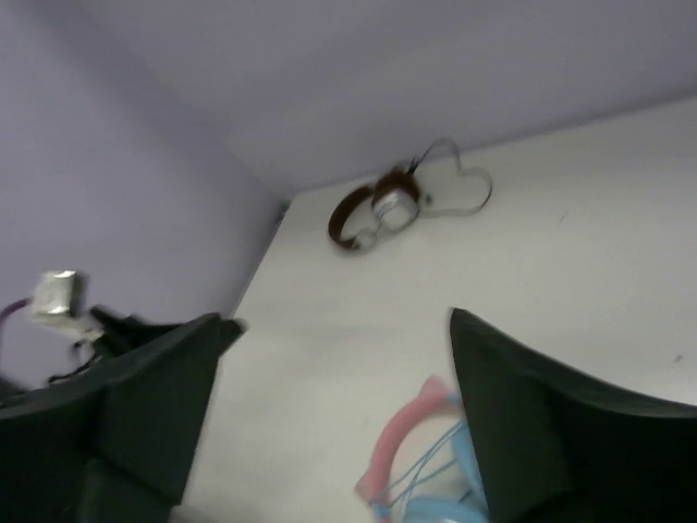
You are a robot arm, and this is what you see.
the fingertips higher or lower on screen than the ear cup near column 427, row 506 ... higher
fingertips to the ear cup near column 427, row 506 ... 32.7 cm
